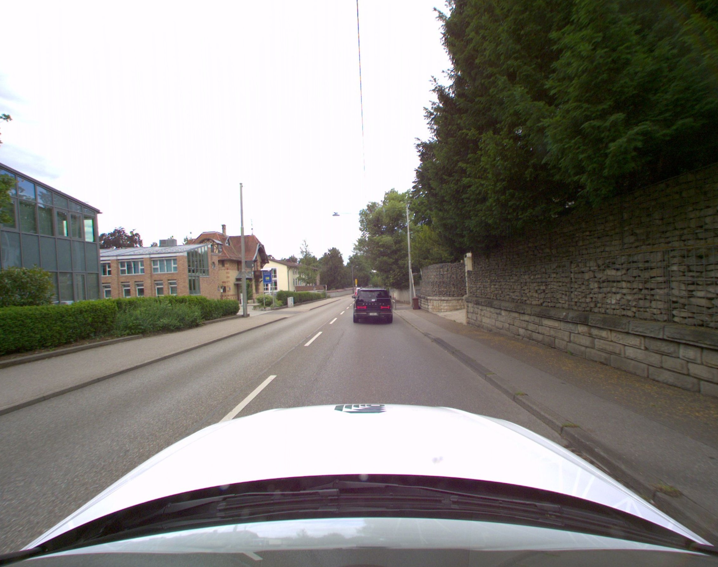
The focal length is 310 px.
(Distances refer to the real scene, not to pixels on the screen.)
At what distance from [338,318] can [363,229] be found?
1934cm

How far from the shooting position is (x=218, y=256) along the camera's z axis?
41465 mm

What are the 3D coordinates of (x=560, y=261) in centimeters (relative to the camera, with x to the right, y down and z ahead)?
(434, -46, 668)

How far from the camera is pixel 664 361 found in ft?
13.7

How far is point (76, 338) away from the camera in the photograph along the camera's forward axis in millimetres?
9437

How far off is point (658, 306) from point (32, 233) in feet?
67.2

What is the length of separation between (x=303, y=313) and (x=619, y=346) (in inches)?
838

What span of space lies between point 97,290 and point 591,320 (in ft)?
67.3

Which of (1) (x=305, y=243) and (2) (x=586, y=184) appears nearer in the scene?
(2) (x=586, y=184)

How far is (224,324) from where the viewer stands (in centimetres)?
1584

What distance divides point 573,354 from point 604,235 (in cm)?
229

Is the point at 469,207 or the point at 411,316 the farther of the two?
the point at 411,316

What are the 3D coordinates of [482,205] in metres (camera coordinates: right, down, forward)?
(2.65, -1.64, 6.64)

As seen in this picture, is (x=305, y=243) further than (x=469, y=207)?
Yes

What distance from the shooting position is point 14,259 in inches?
479

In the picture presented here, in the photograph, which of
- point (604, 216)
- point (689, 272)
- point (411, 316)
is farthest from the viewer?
point (411, 316)

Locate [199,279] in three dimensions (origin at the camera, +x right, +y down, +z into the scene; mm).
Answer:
(-18289, -489, 34743)

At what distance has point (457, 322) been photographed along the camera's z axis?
13.5m

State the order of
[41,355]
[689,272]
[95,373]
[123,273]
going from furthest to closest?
[123,273], [41,355], [95,373], [689,272]

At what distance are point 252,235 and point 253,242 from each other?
1.45 m

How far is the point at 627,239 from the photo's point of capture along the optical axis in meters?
5.18

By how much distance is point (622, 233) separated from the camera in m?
5.26

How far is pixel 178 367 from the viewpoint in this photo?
677cm
